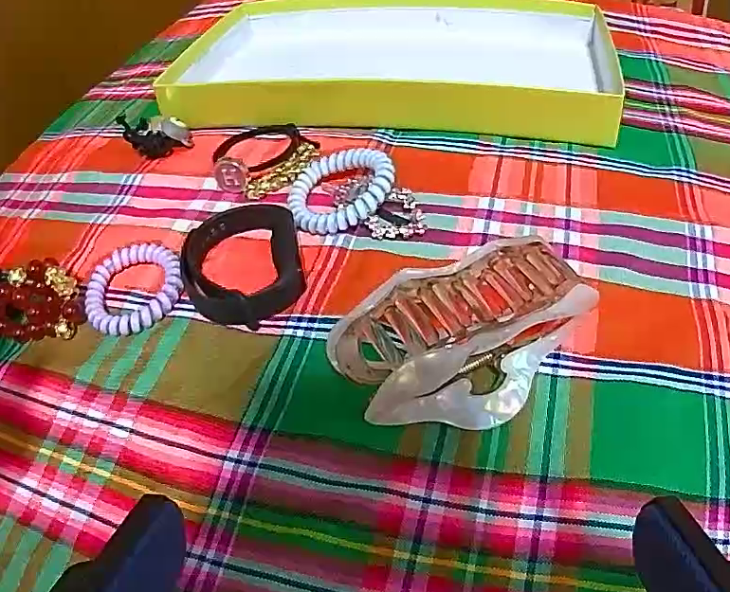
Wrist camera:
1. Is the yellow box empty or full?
Empty
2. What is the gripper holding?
Nothing
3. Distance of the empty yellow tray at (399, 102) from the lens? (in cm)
30.7 cm
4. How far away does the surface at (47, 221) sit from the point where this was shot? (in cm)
31.2 cm
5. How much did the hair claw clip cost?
Can't tell from the photo
